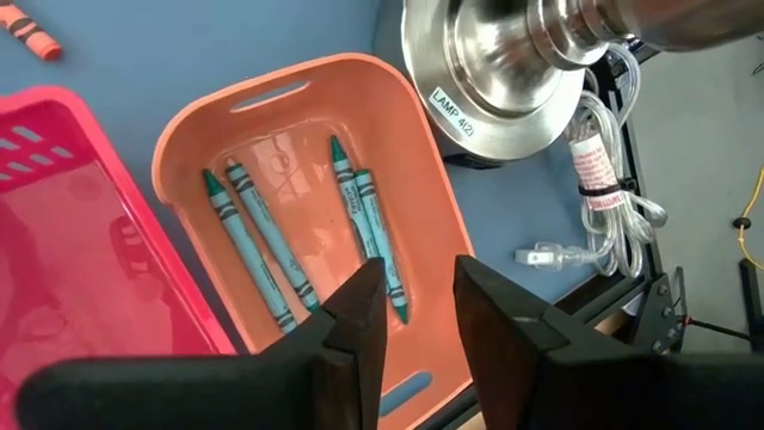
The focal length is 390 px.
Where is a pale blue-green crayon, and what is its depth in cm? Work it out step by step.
Pixel: (396, 294)
Edge pixels: (361, 169), (404, 322)
Size in pixels = √((404 - 361)² + (322 - 169)²) = 159 px
Real size ≈ 9.1 cm
Depth = focal length × real size / size in pixels = 390 × 9.1 / 159 = 22.3 cm
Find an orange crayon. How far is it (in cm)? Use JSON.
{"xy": [22, 25], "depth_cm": 14.8}
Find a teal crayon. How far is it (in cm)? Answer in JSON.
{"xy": [227, 210], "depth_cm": 18.2}
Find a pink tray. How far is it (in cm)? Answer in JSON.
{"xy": [102, 298], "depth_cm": 16.9}
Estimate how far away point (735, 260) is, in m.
1.90
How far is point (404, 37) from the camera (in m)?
0.18
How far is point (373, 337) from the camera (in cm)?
7.5
